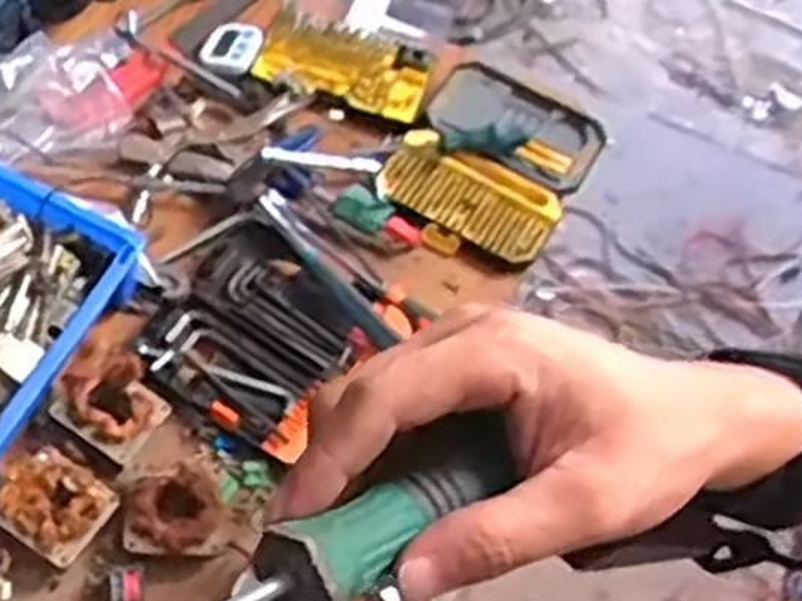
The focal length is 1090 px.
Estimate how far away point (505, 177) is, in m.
1.16
